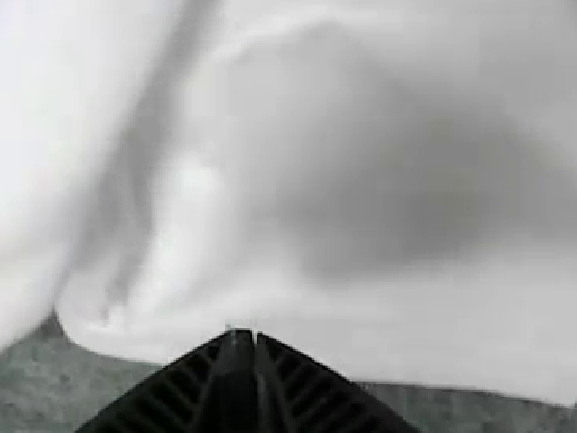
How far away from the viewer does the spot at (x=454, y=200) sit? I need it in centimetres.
~12.9 centimetres.

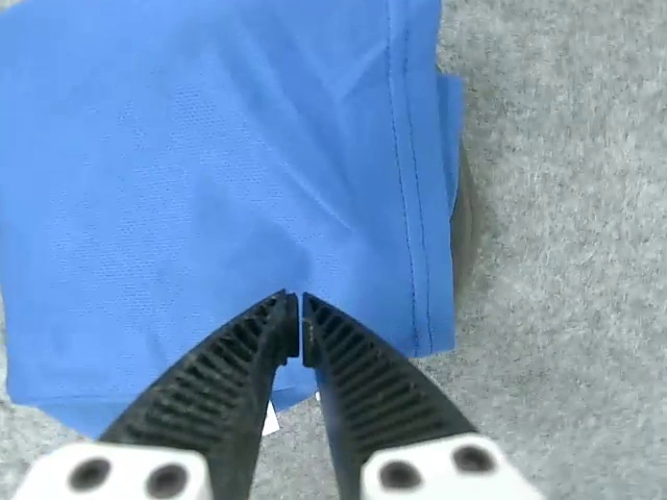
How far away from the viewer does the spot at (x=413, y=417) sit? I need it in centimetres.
~8.8 centimetres.

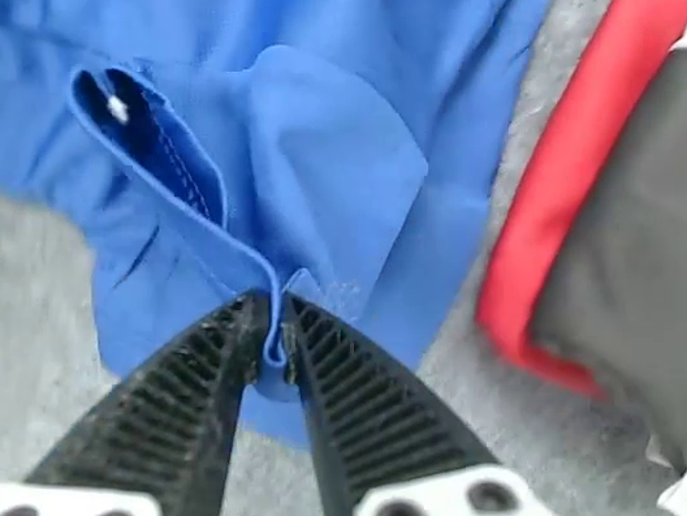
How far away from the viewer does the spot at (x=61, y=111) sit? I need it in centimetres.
~17.6 centimetres.

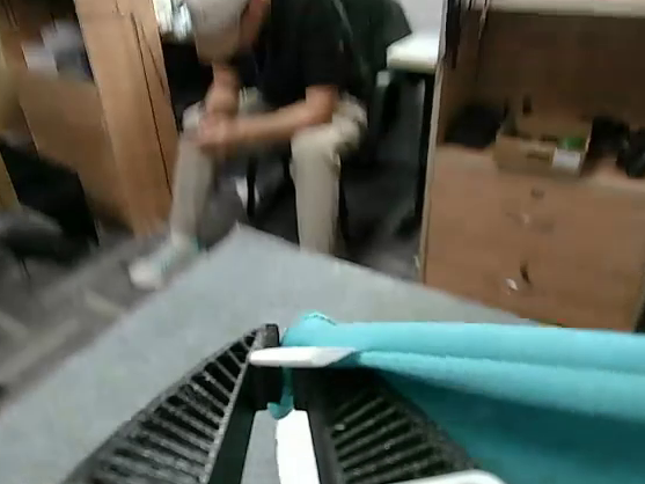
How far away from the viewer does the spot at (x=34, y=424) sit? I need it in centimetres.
~55.2 centimetres.

